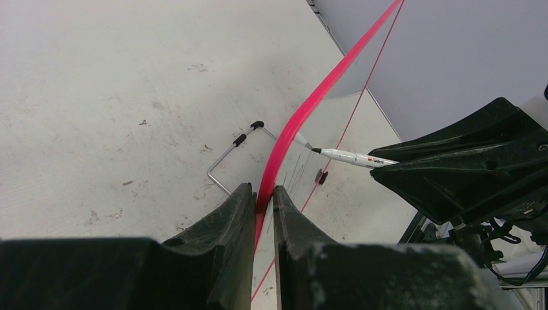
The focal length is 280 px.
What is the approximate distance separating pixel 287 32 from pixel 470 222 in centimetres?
61.8

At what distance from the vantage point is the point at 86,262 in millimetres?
32

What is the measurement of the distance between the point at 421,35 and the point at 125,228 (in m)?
0.837

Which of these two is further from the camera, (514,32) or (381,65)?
(381,65)

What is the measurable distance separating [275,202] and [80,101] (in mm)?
353

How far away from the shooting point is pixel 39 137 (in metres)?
0.311

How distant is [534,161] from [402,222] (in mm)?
490

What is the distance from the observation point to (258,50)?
1.999 ft

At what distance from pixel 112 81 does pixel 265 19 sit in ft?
1.394

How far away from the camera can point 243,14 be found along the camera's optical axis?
63.2 cm

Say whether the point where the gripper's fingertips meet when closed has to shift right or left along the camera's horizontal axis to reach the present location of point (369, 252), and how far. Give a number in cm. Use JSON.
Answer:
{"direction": "right", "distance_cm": 1.7}

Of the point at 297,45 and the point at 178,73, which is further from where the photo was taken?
the point at 297,45

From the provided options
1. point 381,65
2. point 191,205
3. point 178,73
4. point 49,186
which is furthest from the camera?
point 381,65

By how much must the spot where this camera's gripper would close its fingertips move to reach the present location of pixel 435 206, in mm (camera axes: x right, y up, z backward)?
(147, -25, -92)

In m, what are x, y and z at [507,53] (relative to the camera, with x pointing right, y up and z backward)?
(0.560, 0.249, -0.658)

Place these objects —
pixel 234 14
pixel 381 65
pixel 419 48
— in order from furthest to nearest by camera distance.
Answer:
pixel 381 65
pixel 419 48
pixel 234 14

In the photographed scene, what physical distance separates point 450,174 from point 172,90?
387mm

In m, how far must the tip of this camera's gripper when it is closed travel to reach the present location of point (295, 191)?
0.352

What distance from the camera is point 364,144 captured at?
2.281ft

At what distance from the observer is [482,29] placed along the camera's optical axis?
0.673 meters

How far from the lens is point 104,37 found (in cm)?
40.9

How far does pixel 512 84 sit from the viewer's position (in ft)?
2.196

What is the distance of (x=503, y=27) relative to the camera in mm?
648

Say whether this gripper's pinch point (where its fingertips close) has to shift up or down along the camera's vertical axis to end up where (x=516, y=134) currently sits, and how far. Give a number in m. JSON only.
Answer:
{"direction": "up", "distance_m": 0.036}

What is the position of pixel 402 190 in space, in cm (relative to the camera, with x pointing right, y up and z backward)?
(11.0, -2.7, -23.4)

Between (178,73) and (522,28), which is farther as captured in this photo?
(522,28)

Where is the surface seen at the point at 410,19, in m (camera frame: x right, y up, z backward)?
(0.380, 0.386, -0.765)
